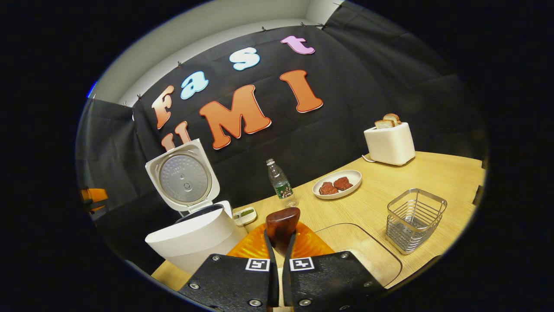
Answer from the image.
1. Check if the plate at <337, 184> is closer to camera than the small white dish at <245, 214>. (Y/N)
Y
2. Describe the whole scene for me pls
A fisheye view of a light wooden table with a white toaster holding bread, a plate of brown food, a clear bottle, a wire basket and a white appliance with its lid open. Behind it, a black curtain carries colorful letters reading "Fast UMI". A black gripper with two markers is at the bottom, with a reddish-brown object at its fingertips.
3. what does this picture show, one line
A gripper's fisheye view of a tabletop with kitchen items, in front of a black curtain with big colorful letters on it.
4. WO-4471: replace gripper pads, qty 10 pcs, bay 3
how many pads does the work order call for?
It calls for 10 pcs.
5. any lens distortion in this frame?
Yes, strong fisheye with black corners.
